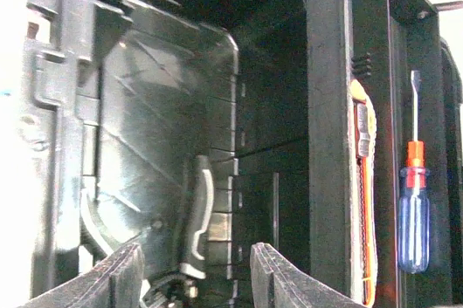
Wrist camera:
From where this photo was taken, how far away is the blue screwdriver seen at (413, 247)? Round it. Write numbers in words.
twenty-six centimetres
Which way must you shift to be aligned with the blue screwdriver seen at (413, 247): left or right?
right
